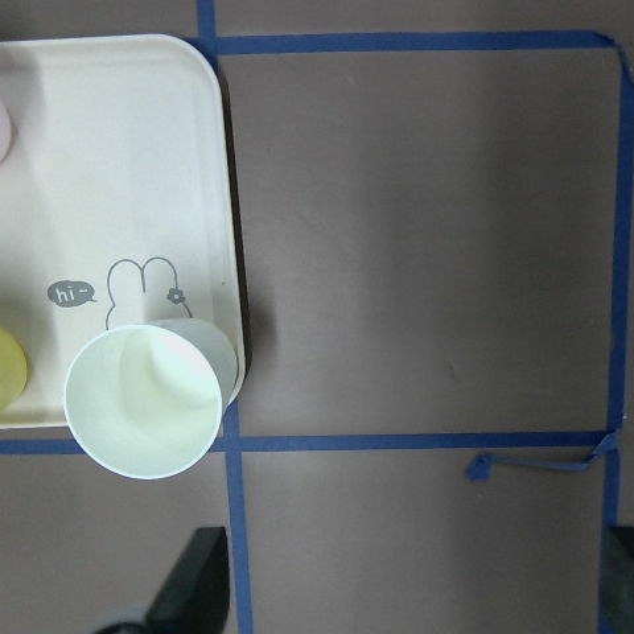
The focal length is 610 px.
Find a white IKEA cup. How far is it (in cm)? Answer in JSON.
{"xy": [148, 386], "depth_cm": 37.1}
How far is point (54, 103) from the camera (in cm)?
34.7
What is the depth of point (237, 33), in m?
0.34
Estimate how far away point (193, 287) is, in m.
0.37
